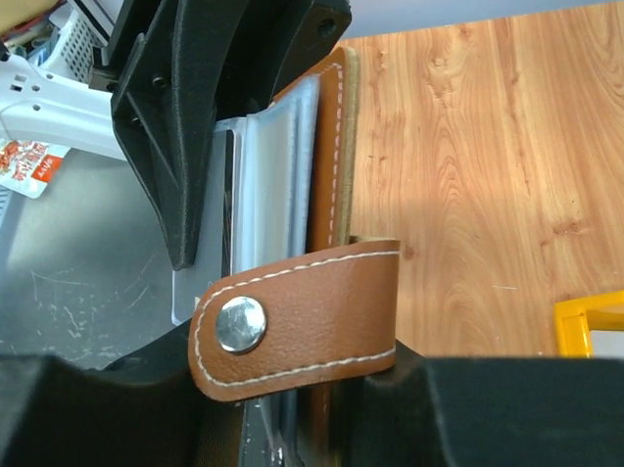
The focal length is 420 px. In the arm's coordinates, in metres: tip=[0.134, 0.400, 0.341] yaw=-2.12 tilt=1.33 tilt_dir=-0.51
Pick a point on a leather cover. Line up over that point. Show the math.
Leather cover: pixel (325, 291)
Going straight down, the gripper lands at: (357, 383)
Offset right in the image ≈ 0.023 m, after correcting for the viewing angle (in raw pixels, the point is left of the landing spot)
Offset up in the image ≈ -0.027 m, after correcting for the viewing angle (in raw pixels, the point is above the landing spot)
Image right, in the arm's axes = (cos(yaw), sin(yaw)) = (cos(-2.12), sin(-2.12)) = (-0.522, -0.853)
Image up, in the arm's axes = (-sin(yaw), cos(yaw)) = (0.853, -0.522)
Move = offset right × image right + offset up × image up = 0.023 × (-0.522, -0.853) + (-0.027) × (0.853, -0.522) = (-0.035, -0.006) m
Goal = tip + move = (0.134, 0.400) + (-0.035, -0.006) = (0.099, 0.394) m
Distance to move = √((-0.035)² + (-0.006)²) = 0.036 m
Lined up already (within 0.02 m)? 0.036 ≥ 0.02, so no
